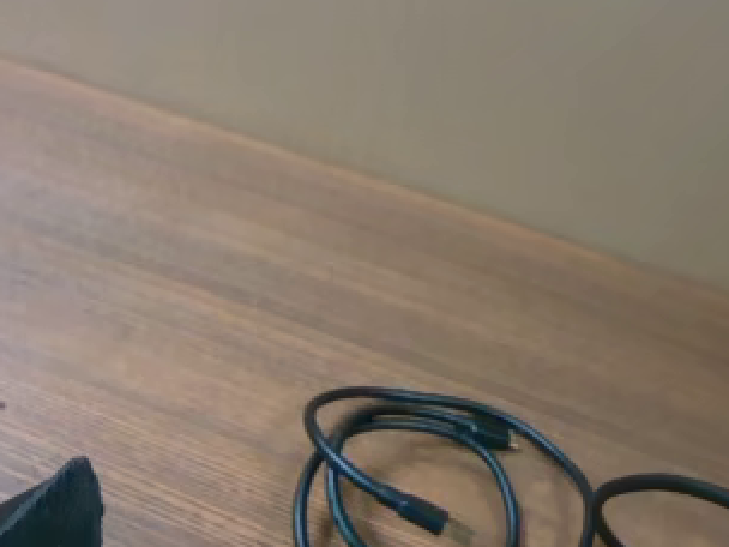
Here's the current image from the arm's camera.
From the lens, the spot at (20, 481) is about 331 mm away.
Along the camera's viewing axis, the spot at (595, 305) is 532 mm out.
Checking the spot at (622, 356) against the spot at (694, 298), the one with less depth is the spot at (622, 356).
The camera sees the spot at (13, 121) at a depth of 621 mm.
